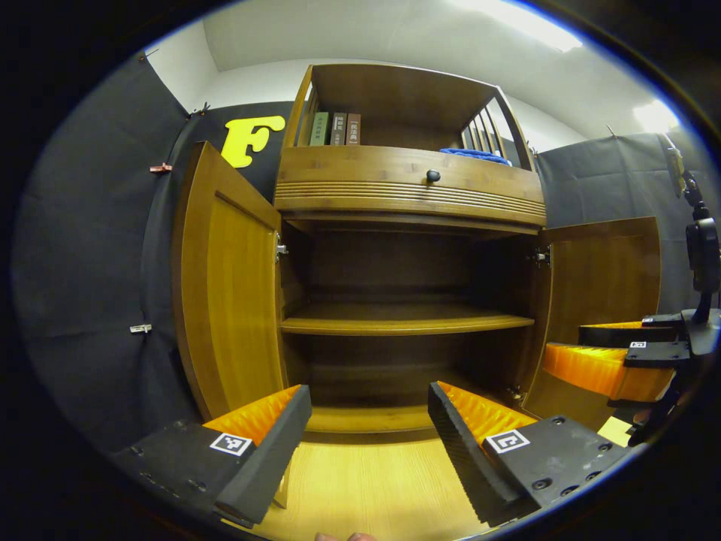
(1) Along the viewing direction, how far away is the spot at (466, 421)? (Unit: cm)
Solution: Roughly 8.4 centimetres.
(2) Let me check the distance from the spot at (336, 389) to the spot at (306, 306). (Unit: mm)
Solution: Roughly 314 millimetres.
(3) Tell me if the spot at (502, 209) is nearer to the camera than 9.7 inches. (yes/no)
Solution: No.
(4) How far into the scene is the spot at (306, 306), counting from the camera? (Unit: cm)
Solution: Roughly 62.8 centimetres.
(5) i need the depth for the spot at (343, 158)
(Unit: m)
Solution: Roughly 0.406 metres.
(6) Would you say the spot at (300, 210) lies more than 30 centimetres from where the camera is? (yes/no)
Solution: Yes.
